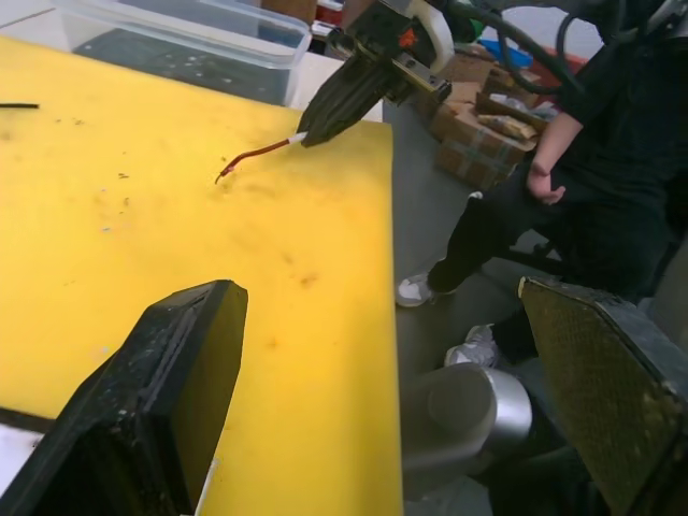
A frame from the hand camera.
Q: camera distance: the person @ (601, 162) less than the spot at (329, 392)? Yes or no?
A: no
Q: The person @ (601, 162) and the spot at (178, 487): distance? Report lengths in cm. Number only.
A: 123.0
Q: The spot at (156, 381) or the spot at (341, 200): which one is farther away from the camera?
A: spot at (341, 200)
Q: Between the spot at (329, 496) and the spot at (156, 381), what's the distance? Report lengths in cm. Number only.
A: 11.3
